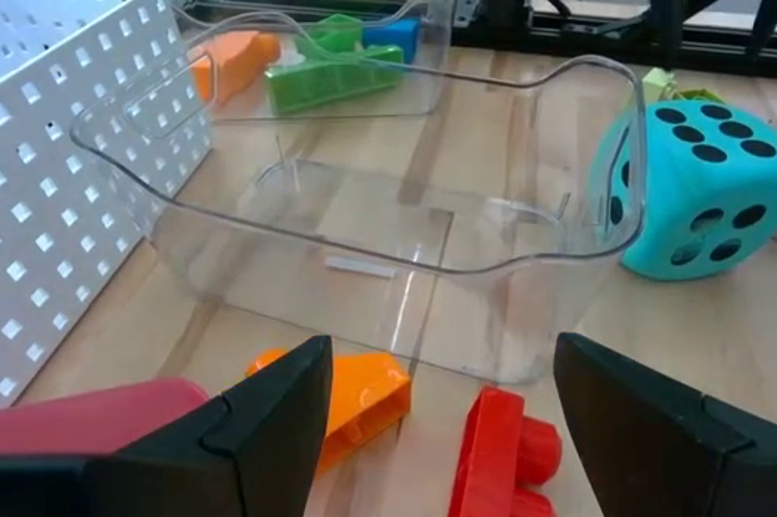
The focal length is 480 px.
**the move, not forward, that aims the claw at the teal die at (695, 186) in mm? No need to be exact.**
right: 138 and up: 13

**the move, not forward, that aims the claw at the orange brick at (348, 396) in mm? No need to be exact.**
left: 34 and down: 68

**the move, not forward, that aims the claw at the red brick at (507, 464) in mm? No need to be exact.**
right: 31 and down: 80

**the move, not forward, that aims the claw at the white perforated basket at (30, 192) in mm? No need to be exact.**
left: 192 and up: 12

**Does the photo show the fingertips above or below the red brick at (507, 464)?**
above

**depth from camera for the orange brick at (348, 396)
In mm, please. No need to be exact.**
208

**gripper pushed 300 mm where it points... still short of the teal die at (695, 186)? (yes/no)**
no

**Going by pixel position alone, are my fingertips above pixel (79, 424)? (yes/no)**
yes

